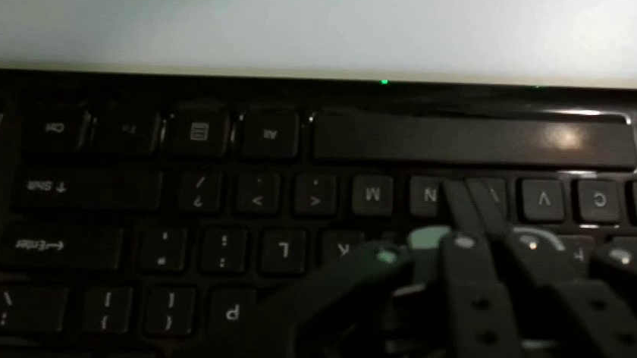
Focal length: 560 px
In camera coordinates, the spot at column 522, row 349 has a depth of 89 mm.
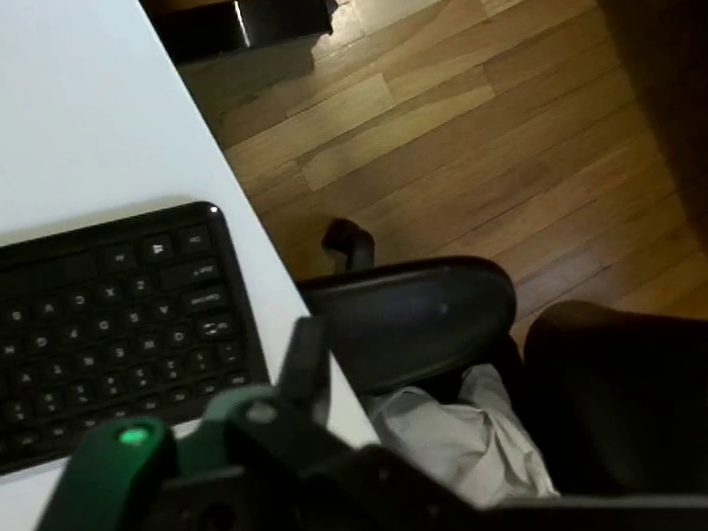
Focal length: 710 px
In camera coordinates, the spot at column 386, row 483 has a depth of 91 mm.
